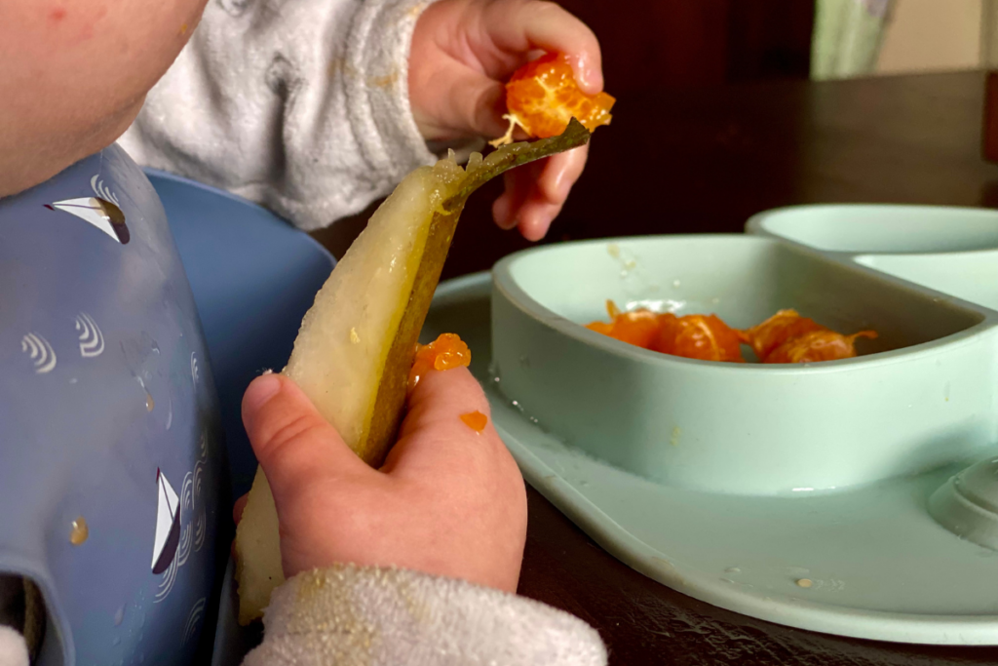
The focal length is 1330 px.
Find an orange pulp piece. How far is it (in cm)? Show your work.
Location: (551, 99)
Endpoints: (506, 98), (615, 100)
Span in pixels = √((615 - 506)² + (100 - 98)²) = 109 px
True span ≈ 2.4 cm
Depth = focal length × true span / span in pixels = 1330 × 2.4 / 109 = 29.3 cm
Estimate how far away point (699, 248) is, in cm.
34.4
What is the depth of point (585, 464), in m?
0.260
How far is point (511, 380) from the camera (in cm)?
29.1
